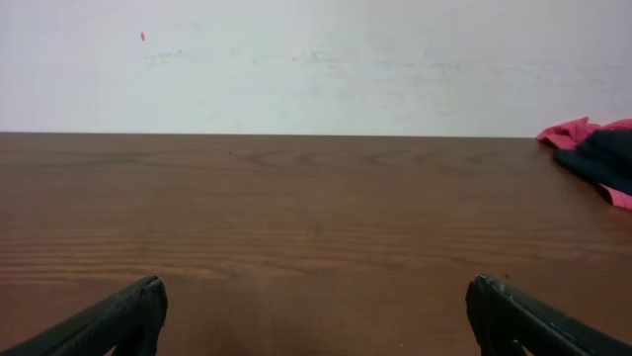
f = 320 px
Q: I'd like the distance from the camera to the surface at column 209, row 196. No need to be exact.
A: 0.42 metres
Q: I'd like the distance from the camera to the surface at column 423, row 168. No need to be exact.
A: 0.53 metres
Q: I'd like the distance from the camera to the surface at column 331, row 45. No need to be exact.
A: 0.55 metres
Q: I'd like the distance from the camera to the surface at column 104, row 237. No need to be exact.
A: 0.35 metres
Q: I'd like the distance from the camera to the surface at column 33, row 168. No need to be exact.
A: 0.46 metres
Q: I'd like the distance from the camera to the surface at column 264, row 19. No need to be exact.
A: 0.52 metres
